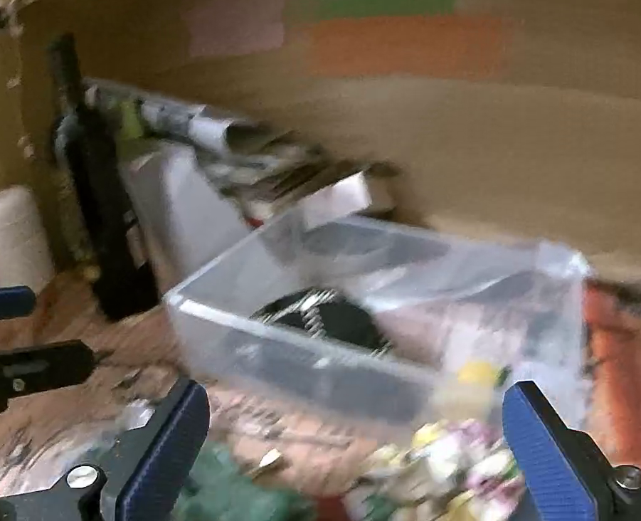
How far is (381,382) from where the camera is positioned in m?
0.23

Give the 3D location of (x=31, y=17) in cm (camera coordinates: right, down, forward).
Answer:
(-32.8, -27.1, 35.5)

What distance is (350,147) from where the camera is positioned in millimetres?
470

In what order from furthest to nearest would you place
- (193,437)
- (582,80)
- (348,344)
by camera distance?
(582,80)
(348,344)
(193,437)

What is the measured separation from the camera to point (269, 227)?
14.50 inches

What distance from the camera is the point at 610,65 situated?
0.30 meters

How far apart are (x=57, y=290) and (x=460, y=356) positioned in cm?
41.0

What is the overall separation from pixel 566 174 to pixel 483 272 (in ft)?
0.45

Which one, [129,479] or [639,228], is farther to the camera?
[639,228]

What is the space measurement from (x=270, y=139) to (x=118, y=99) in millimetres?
176

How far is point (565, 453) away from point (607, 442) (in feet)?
0.72

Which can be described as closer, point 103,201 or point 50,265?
point 103,201

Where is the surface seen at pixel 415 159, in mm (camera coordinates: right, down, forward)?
(97, -105, 438)

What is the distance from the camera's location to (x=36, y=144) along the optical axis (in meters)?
0.41

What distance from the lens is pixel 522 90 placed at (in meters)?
0.35

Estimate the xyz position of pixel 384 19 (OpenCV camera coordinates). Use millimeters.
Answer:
(59, -240, 386)

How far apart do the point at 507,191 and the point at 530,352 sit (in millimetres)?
167

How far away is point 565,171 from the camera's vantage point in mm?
363

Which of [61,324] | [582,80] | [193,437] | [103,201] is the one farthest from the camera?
[61,324]

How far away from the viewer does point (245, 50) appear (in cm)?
47.6

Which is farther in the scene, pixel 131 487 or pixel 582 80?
pixel 582 80

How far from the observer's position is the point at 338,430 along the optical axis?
26.8 cm

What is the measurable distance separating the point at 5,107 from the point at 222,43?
0.27 metres
